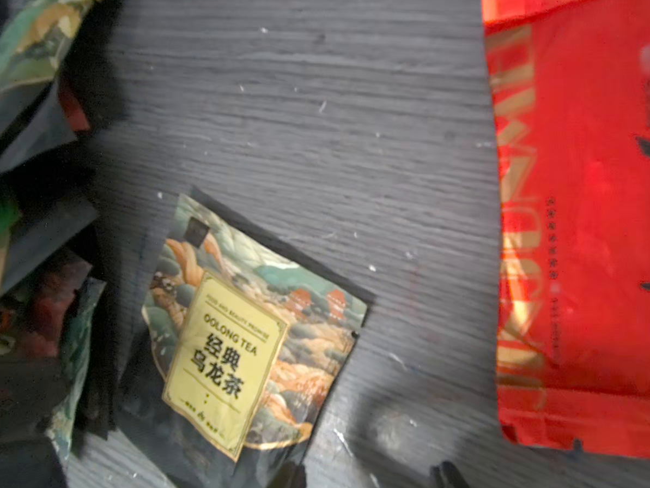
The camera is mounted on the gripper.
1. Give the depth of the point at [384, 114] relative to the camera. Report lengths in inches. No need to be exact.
4 inches
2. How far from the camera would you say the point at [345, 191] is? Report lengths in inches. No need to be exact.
4 inches
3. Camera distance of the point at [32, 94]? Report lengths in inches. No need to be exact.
6 inches
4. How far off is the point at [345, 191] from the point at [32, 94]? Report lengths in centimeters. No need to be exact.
12 centimeters
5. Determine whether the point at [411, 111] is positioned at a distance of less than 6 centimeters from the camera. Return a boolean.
False
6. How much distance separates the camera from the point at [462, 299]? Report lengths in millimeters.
93 millimeters
